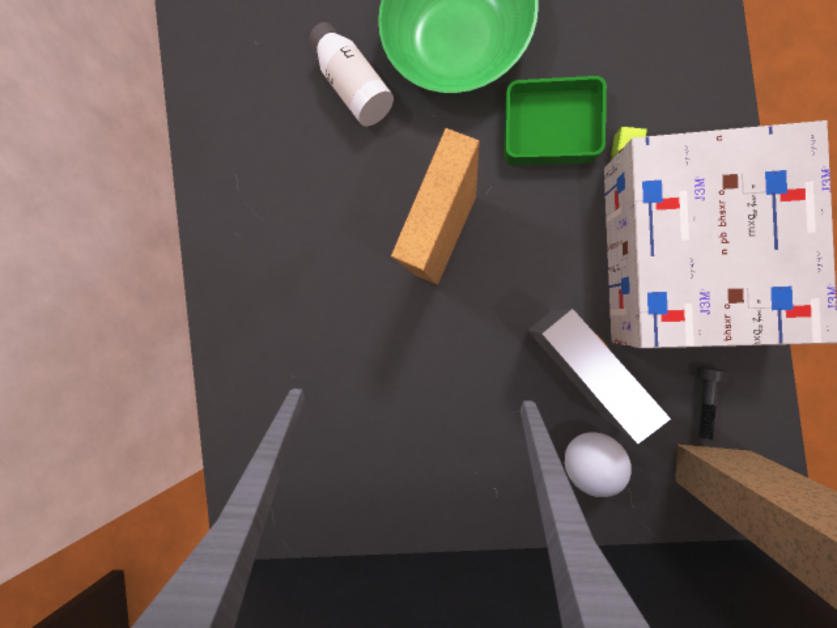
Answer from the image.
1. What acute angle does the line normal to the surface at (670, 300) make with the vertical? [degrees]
0
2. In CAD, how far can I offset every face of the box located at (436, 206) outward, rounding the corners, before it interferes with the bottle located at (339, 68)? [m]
0.11
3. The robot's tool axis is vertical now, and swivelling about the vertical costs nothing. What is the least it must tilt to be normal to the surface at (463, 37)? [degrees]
0
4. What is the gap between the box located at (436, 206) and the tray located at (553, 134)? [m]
0.05
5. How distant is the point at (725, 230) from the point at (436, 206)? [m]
0.24
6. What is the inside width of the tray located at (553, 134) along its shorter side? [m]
0.07
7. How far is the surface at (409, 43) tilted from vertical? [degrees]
57
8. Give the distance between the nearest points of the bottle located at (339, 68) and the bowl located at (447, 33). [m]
0.02
